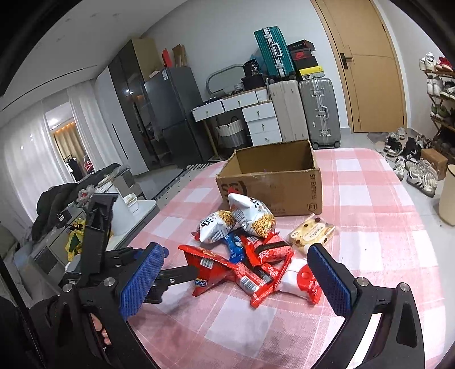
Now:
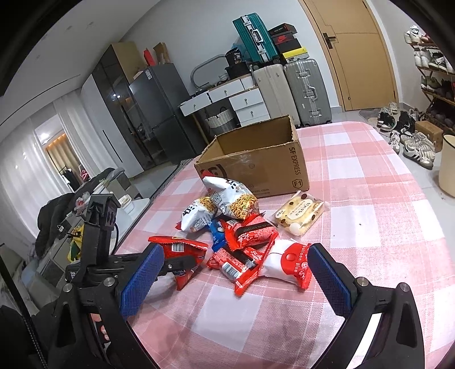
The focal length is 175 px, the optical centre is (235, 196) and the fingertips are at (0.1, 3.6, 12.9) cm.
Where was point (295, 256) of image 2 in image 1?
[309, 274]
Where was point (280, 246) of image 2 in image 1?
[296, 264]
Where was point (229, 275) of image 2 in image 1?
[247, 288]
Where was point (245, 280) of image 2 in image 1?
[261, 293]
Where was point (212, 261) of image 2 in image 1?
[229, 274]
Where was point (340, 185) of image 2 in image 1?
[350, 212]
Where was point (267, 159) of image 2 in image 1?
[287, 182]
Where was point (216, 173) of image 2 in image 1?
[237, 189]
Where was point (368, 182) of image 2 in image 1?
[375, 210]
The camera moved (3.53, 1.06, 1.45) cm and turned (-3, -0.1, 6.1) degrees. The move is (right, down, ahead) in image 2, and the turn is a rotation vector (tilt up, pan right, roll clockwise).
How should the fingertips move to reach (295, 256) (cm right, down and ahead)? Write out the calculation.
Same point in image 1: (309, 274)
Lens distortion: too large to triangulate
Depth ≈ 18.1 cm
Right of the camera ≈ 6.7 cm
Down from the camera ≈ 6.7 cm
Offset = (right, down, depth) - fingertips = (6.7, 6.7, 18.1) - (0.1, 3.6, 12.9) = (6.6, 3.1, 5.2) cm
Between the fingers? no
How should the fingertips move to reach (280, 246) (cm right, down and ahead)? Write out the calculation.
Same point in image 1: (296, 264)
Lens distortion: too large to triangulate
Depth ≈ 19.7 cm
Right of the camera ≈ 5.3 cm
Down from the camera ≈ 5.9 cm
Offset = (right, down, depth) - fingertips = (5.3, 5.9, 19.7) - (0.1, 3.6, 12.9) = (5.2, 2.3, 6.8) cm
Between the fingers? no
